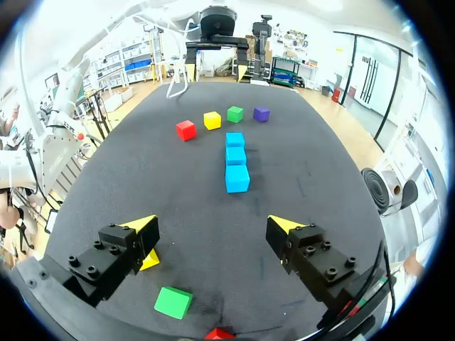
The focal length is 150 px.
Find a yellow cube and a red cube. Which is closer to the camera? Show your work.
Yellow cube: at (212, 118), depth ≈ 32.4 cm
Red cube: at (185, 128), depth ≈ 29.5 cm
Depths: 29.5 < 32.4
Closer to the camera: red cube
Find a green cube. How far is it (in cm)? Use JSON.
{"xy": [234, 113], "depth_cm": 34.9}
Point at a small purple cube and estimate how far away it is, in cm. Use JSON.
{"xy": [261, 114], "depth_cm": 35.6}
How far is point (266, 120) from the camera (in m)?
0.375
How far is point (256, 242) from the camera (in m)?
0.169
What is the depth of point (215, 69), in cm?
353.2
